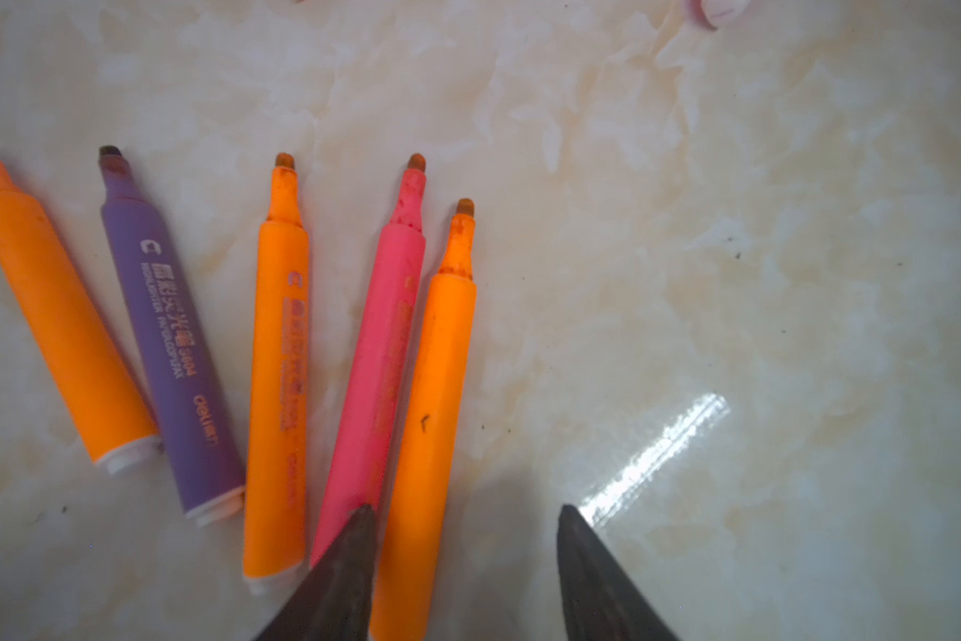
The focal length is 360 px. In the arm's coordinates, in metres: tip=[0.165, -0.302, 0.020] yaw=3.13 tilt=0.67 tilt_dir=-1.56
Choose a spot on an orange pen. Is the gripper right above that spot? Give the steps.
Orange pen: pixel (404, 583)
Going straight down, the gripper lands at: (462, 511)
Gap right in the image ≈ -0.015 m
Gap up in the image ≈ -0.013 m
Image right, in the arm's axes = (cos(yaw), sin(yaw)) = (cos(3.13), sin(3.13)) = (-1.000, 0.012)
Image up, in the arm's axes = (-sin(yaw), cos(yaw)) = (-0.012, -1.000)
Move = gap right · image right + gap up · image up = -0.015 · (-1.000, 0.012) + (-0.013) · (-0.012, -1.000) = (0.015, 0.013) m
Goal = tip + move = (0.165, -0.302) + (0.015, 0.013) = (0.180, -0.289) m
Length of the move = √(0.015² + 0.013²) = 0.01985 m
Lined up (within 0.02 m)? 0.01985 < 0.02, so yes
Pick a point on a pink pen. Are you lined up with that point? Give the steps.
Pink pen: pixel (353, 480)
Going straight down, the gripper lands at: (462, 511)
Gap right in the image ≈ -0.030 m
Gap up in the image ≈ 0.011 m
Image right, in the arm's axes = (cos(yaw), sin(yaw)) = (cos(3.13), sin(3.13)) = (-1.000, 0.012)
Image up, in the arm's axes = (-sin(yaw), cos(yaw)) = (-0.012, -1.000)
Move = gap right · image right + gap up · image up = -0.030 · (-1.000, 0.012) + 0.011 · (-0.012, -1.000) = (0.030, -0.011) m
Goal = tip + move = (0.165, -0.302) + (0.030, -0.011) = (0.195, -0.313) m
Length of the move = √(0.030² + (-0.011)²) = 0.032 m
Lined up (within 0.02 m)? 0.032 ≥ 0.02, so no
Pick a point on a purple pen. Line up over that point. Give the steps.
Purple pen: pixel (192, 419)
Going straight down, the gripper lands at: (462, 511)
Gap right in the image ≈ -0.076 m
Gap up in the image ≈ 0.026 m
Image right, in the arm's axes = (cos(yaw), sin(yaw)) = (cos(3.13), sin(3.13)) = (-1.000, 0.012)
Image up, in the arm's axes = (-sin(yaw), cos(yaw)) = (-0.012, -1.000)
Move = gap right · image right + gap up · image up = -0.076 · (-1.000, 0.012) + 0.026 · (-0.012, -1.000) = (0.076, -0.027) m
Goal = tip + move = (0.165, -0.302) + (0.076, -0.027) = (0.241, -0.329) m
Length of the move = √(0.076² + (-0.027)²) = 0.081 m
Lined up before the move (within 0.02 m)? 0.081 ≥ 0.02, so no
